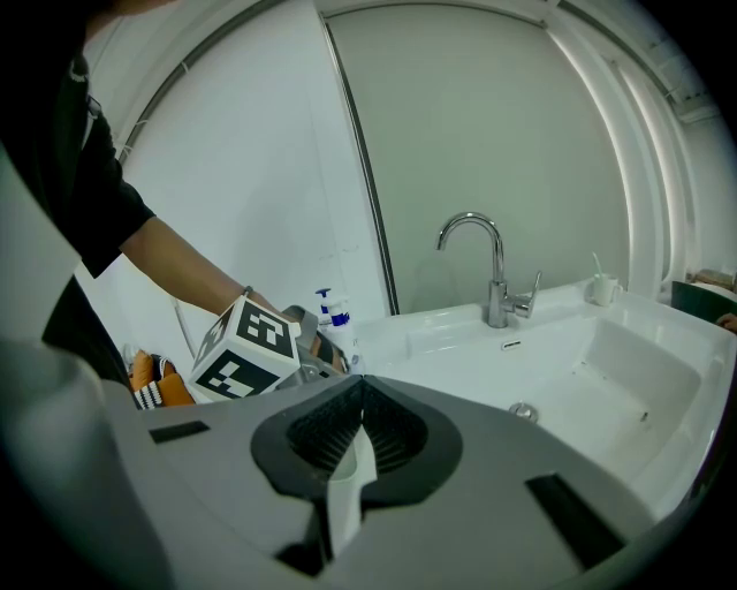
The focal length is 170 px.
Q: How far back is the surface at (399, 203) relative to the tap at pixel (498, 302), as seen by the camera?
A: 219mm.
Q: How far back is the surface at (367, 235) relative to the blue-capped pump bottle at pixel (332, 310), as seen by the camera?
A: 140mm.
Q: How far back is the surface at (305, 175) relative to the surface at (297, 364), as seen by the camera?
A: 265mm.
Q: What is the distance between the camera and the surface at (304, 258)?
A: 456mm.
